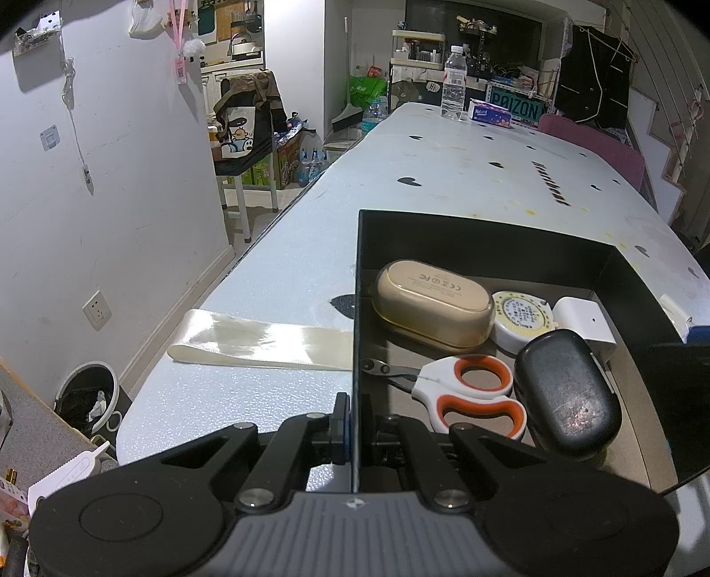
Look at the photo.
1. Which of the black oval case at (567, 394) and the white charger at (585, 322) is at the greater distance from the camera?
The white charger.
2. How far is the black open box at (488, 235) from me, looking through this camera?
~19.2 centimeters.
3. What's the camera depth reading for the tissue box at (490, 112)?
~74.8 centimeters.
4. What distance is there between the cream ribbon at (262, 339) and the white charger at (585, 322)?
~21.4 centimeters.
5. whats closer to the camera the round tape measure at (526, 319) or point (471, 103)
The round tape measure at (526, 319).
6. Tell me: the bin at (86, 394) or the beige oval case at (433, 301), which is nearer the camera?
The beige oval case.
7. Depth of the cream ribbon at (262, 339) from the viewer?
~19.7 centimeters.
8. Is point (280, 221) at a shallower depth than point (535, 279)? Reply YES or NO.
NO.
